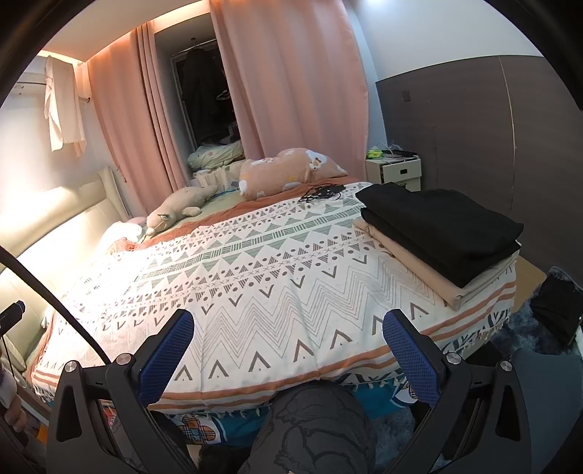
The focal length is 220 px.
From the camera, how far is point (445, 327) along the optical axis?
0.268 metres

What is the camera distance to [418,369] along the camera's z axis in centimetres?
7.2

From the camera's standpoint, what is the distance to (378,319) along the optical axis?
0.301 m

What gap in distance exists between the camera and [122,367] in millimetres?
60

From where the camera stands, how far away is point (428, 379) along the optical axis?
0.208 feet

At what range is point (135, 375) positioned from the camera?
0.059 m

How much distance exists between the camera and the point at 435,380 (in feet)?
0.193
